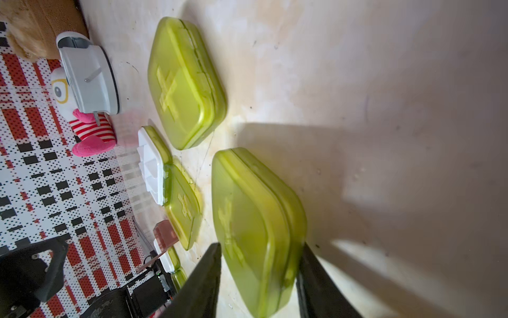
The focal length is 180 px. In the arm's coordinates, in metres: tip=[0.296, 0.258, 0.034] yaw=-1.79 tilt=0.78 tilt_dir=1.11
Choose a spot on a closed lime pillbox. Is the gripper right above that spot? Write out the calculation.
Closed lime pillbox: at (252, 214)
Where the gripper would land: (256, 258)
Gap right in the picture ~ 0.003 m
Gap up in the picture ~ 0.028 m
Picture right, in the arm's axes = (cos(yaw), sin(yaw)) = (cos(-1.79), sin(-1.79)) = (-0.217, -0.976)
Picture up, in the arm's axes = (-sin(yaw), cos(yaw)) = (0.976, -0.217)
Move = gap right * picture right + gap up * picture up = 0.003 * (-0.217, -0.976) + 0.028 * (0.976, -0.217) = (0.027, -0.009) m
Target = tip + move = (0.296, 0.258) + (0.027, -0.009) = (0.323, 0.249) m
Distance to move = sqrt(0.027**2 + (-0.009)**2) = 0.028 m
Lined up (within 0.02 m)? 0.028 >= 0.02, so no
